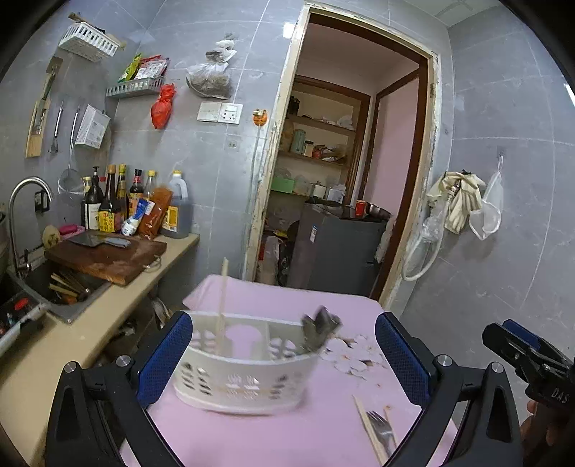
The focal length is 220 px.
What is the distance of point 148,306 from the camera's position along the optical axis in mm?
816

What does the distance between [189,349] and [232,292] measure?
0.325 metres

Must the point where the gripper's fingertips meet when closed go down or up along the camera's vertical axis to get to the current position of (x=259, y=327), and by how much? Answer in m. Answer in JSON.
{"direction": "down", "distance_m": 0.063}

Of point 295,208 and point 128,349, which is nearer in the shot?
point 128,349

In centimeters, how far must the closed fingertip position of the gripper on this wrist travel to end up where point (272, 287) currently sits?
45.3

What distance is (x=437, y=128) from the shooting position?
755mm

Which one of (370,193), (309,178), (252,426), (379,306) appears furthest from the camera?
(309,178)

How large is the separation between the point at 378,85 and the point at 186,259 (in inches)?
88.89

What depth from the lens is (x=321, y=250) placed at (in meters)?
1.315

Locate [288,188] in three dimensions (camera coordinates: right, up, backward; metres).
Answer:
(0.040, 0.565, -1.983)

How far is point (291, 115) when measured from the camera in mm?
1854

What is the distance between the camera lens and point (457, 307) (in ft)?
2.228

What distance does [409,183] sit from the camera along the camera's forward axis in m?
0.948

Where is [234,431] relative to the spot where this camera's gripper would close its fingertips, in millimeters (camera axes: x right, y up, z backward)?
(-64, -198, -77)

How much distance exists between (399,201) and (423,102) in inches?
26.92

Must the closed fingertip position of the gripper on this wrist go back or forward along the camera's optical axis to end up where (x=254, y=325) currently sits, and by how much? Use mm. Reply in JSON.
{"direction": "forward", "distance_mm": 138}

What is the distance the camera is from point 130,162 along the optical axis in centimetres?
73.1

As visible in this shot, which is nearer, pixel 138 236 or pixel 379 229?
pixel 138 236

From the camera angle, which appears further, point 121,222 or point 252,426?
point 121,222

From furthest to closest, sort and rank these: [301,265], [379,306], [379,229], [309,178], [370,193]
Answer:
1. [309,178]
2. [370,193]
3. [301,265]
4. [379,229]
5. [379,306]

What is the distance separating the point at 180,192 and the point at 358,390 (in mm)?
804

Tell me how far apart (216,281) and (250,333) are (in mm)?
297

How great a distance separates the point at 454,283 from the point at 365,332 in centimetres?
58.6

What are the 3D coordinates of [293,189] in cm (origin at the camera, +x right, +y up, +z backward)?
(8.7, 58.5, -206.8)

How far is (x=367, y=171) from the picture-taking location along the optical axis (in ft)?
6.087

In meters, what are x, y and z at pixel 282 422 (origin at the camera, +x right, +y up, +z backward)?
(-0.002, -0.236, -0.237)

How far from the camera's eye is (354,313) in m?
0.542
